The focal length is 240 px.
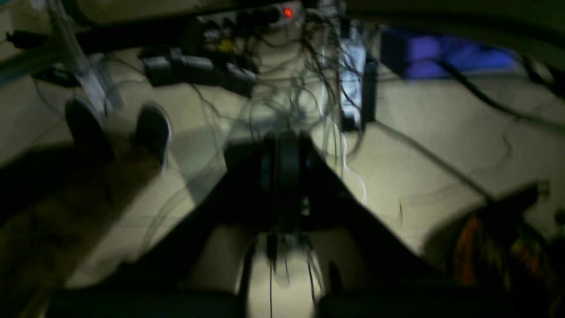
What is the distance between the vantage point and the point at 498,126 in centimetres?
35.0

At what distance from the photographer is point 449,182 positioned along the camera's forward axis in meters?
0.391

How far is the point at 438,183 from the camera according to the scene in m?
0.394

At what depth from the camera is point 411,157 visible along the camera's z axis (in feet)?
1.251

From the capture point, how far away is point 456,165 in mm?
380

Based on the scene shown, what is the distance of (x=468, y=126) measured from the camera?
35.4cm
